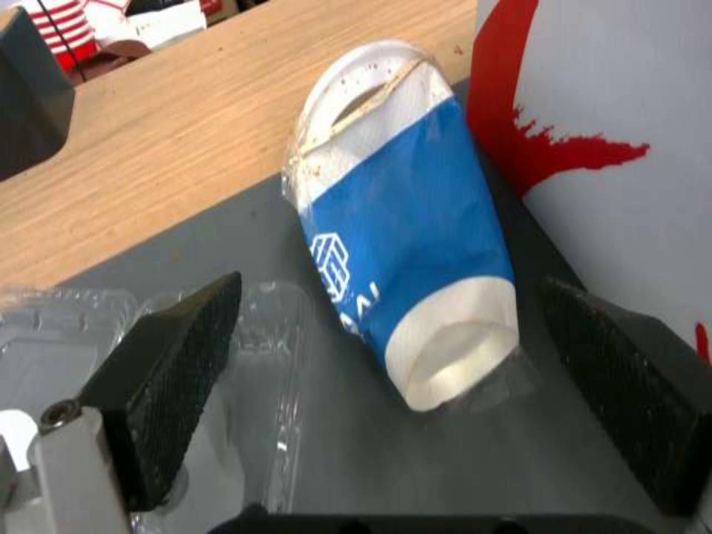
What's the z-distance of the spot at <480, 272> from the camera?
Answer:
Roughly 14 cm.
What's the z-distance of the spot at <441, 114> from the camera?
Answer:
Roughly 18 cm.
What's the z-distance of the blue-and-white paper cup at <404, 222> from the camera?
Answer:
Roughly 17 cm.
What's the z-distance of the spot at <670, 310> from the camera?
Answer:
Roughly 13 cm.
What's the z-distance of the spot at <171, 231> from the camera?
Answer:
Roughly 26 cm.
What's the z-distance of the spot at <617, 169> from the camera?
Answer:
Roughly 13 cm.
